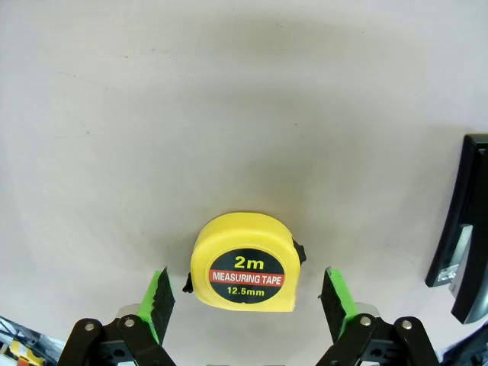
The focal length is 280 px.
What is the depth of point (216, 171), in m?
0.137
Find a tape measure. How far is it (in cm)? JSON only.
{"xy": [248, 258], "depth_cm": 13.4}
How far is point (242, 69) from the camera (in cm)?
11.5
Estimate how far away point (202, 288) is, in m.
0.143
